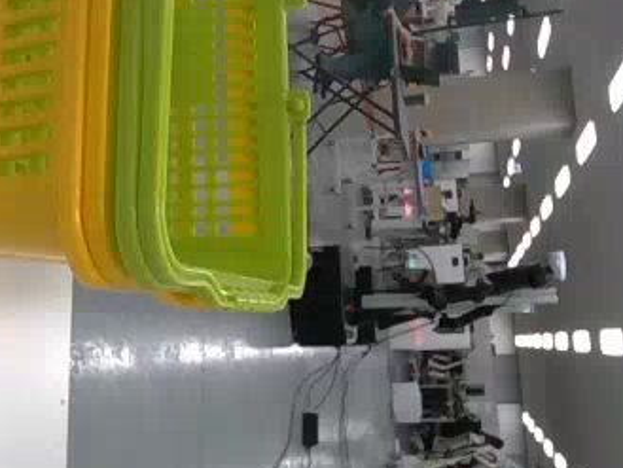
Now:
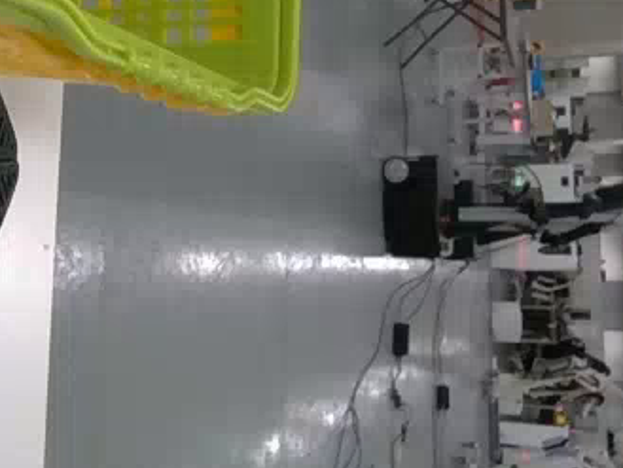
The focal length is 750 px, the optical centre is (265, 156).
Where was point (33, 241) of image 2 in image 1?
[53, 400]
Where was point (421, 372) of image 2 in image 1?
[329, 461]
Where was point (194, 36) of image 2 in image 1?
[219, 232]
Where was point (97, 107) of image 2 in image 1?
hidden
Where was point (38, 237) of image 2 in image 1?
[56, 396]
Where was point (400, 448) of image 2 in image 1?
out of view
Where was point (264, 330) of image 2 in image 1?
[181, 432]
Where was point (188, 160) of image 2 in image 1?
hidden
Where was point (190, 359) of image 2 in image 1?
out of view
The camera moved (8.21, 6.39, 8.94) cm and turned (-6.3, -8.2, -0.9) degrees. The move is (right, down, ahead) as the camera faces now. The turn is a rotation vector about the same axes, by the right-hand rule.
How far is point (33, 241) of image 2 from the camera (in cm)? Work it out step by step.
In image 1: (53, 400)
Lens distortion: small
With the camera's turn undone = (53, 400) rotated by (6.3, 8.2, 0.9) degrees = (167, 304)
Shift in x = 167 - 33 = 134 px
Pixels from centre = 167 - 265 = -98 px
Depth = (focal length * move right - pixels from centre * move ahead) / shift = (750 * 8.21 - (-98) * 8.94) / 134 = (6157.5 - (-876.12)) / 134 = 7033.62 / 134 = 52.5 cm
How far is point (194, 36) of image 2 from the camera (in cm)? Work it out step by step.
In image 1: (219, 232)
Lens distortion: small
With the camera's turn undone = (219, 232) rotated by (6.3, 8.2, 0.9) degrees = (326, 149)
Shift in x = 326 - 194 = 132 px
Pixels from centre = 326 - 265 = 61 px
Depth = (focal length * move right - pixels from centre * move ahead) / shift = (750 * 8.21 - 61 * 8.94) / 132 = (6157.5 - 545.34) / 132 = 5612.16 / 132 = 42.5 cm
